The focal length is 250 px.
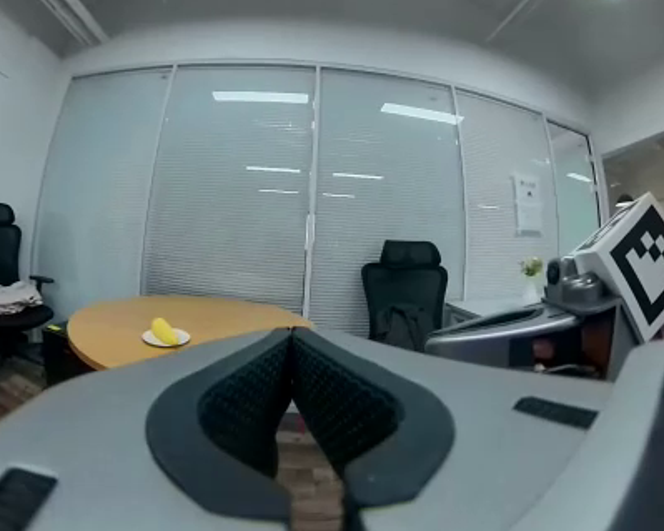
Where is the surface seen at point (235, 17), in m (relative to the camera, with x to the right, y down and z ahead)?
(-0.698, -1.906, 1.252)

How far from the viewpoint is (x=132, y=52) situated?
1.128 metres

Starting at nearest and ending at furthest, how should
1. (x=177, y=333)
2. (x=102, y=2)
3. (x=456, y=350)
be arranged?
(x=456, y=350), (x=177, y=333), (x=102, y=2)

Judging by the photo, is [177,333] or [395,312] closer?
[177,333]

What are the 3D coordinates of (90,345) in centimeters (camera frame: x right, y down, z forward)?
(-64.9, 26.6, 52.0)

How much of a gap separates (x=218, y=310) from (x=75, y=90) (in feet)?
7.210

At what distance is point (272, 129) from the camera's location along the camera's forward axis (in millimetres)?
1396

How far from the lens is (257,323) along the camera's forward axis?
1.032 m

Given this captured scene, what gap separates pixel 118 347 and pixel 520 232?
7.928ft

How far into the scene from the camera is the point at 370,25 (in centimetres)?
144.3

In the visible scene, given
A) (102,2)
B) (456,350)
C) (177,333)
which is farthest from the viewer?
(102,2)

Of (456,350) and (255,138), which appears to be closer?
(456,350)

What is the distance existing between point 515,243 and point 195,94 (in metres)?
2.585

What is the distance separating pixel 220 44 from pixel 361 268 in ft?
6.263

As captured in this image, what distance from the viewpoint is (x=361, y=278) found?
1503mm

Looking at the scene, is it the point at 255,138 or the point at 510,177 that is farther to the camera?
the point at 510,177

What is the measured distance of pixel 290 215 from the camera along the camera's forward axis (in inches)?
57.68

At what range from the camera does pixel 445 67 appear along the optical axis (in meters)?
1.576

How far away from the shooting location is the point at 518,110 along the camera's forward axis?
1720 mm

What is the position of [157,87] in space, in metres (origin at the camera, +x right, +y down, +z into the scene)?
(-1.238, -1.237, 1.223)

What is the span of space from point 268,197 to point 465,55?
2.079 metres

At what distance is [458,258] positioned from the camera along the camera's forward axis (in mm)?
1675

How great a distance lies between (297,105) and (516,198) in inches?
70.76
